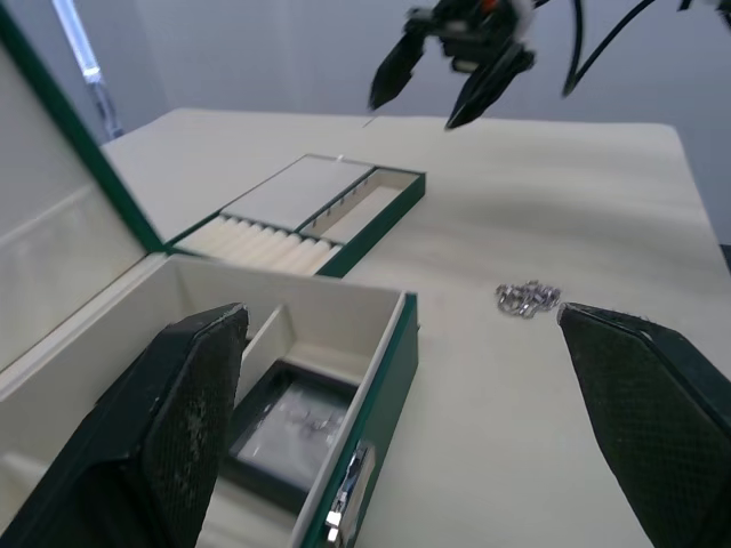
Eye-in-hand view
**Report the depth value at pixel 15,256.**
23.1 centimetres

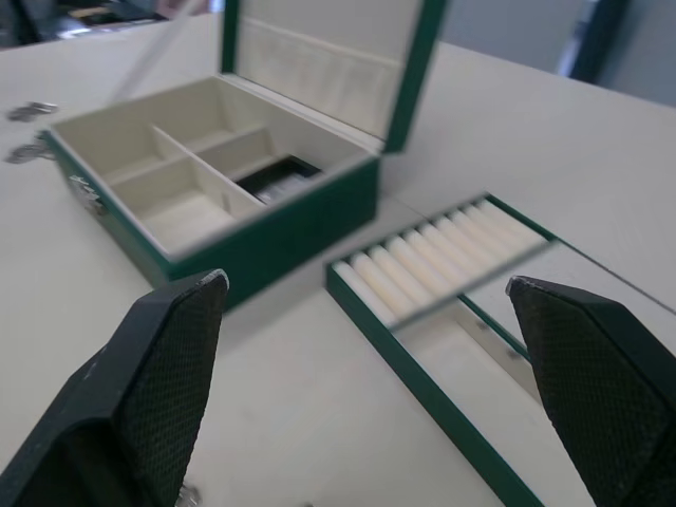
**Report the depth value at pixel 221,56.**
41.1 centimetres

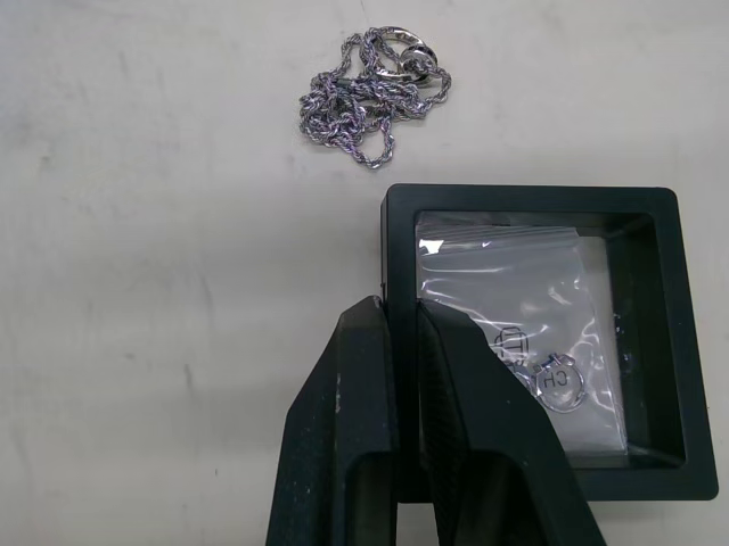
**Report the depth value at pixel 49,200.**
11.8 centimetres

